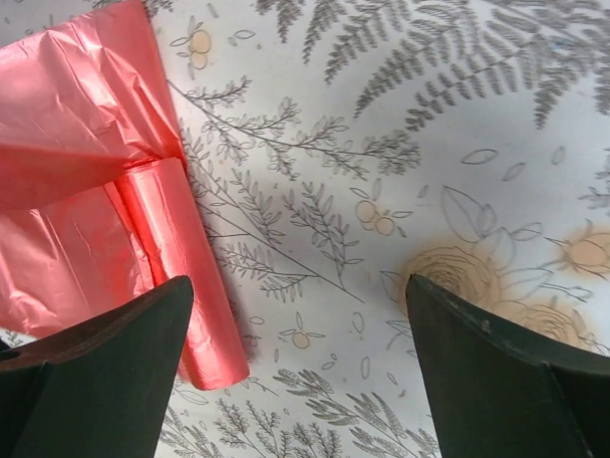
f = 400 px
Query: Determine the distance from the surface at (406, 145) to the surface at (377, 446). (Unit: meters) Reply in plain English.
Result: Measured point to point, the surface at (406, 145) and the surface at (377, 446) are 0.155 m apart.
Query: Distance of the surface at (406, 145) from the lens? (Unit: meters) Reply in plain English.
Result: In this image, the depth of the surface at (406, 145) is roughly 0.158 m.
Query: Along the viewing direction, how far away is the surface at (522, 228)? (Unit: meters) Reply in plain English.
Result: The camera sees the surface at (522, 228) at a depth of 0.152 m.
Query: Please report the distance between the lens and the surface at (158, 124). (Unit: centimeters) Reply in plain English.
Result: The range from the camera to the surface at (158, 124) is 18.8 cm.
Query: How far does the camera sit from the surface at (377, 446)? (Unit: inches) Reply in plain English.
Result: Measured from the camera, the surface at (377, 446) is 8.0 in away.
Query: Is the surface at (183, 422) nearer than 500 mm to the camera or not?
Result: Yes
